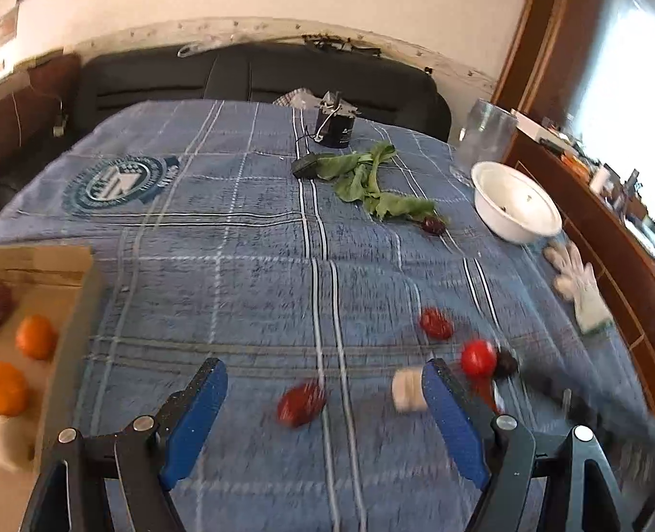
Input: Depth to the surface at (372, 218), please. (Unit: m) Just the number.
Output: 0.310
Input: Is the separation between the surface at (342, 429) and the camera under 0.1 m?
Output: no
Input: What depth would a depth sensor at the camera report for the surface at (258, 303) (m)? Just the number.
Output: 0.206
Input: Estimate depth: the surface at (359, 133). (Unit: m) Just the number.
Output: 0.480
